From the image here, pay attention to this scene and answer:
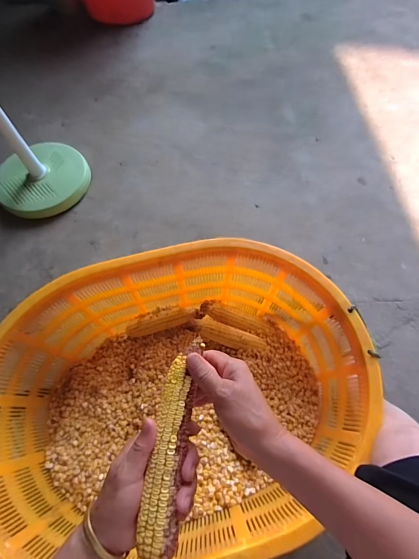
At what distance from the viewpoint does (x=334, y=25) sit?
156.8cm

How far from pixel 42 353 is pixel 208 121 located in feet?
3.401

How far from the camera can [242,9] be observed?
164.5cm

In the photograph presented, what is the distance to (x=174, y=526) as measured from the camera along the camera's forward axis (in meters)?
0.286

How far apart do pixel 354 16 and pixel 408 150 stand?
38.48 inches

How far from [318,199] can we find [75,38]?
149.2 cm

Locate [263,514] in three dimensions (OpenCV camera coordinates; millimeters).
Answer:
(81, 351, 444)

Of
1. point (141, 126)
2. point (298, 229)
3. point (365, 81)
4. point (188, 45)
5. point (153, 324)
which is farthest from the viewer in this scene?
point (188, 45)

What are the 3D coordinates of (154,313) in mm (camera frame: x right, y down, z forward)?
(-128, 79, 691)

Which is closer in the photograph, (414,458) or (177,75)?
(414,458)

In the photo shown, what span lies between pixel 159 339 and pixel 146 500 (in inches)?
16.55

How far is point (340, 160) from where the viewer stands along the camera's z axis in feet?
3.634

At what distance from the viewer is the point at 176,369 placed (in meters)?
0.324

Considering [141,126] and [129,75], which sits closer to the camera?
[141,126]

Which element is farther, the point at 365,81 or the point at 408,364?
the point at 365,81

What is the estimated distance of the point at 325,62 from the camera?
4.568 ft

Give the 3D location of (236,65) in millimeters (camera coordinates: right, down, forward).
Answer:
(126, -993, 1388)

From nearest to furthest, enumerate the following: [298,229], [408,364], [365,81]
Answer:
[408,364] < [298,229] < [365,81]

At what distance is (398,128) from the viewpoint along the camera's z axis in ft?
3.936

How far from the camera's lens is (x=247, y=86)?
4.278 ft

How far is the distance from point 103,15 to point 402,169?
162.1 cm

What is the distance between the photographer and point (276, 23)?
159.2cm

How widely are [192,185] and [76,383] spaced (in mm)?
726
